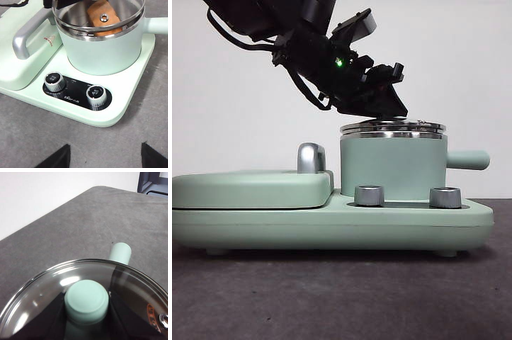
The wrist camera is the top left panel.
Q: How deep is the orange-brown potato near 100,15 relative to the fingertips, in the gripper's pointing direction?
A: 26 cm
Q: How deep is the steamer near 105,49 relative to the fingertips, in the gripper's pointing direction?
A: 22 cm
